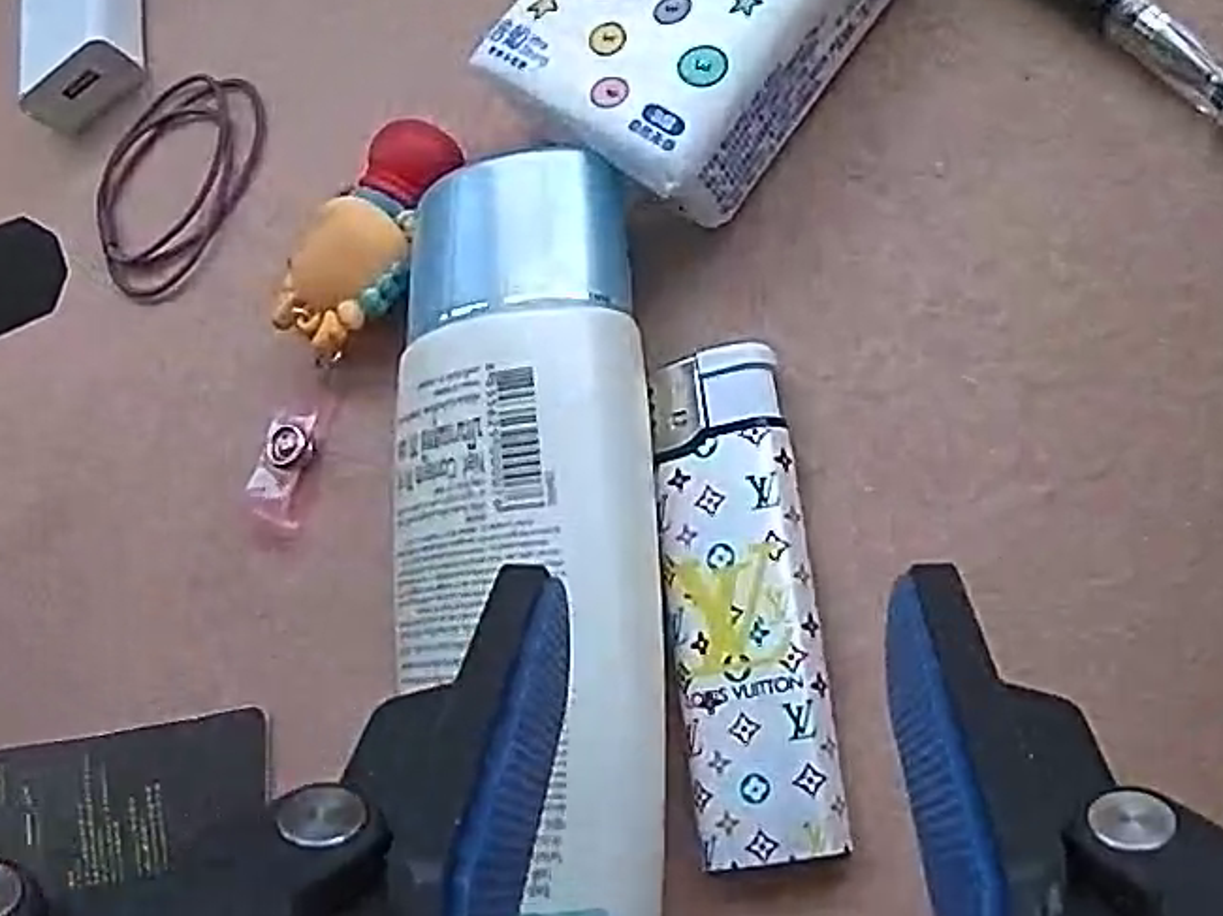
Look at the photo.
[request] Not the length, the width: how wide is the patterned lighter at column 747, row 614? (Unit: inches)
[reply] 0.9 inches
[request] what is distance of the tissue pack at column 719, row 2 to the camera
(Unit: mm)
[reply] 188 millimeters
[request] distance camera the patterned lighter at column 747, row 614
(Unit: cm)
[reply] 16.8 centimeters
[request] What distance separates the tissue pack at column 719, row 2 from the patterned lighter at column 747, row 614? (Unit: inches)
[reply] 3.9 inches
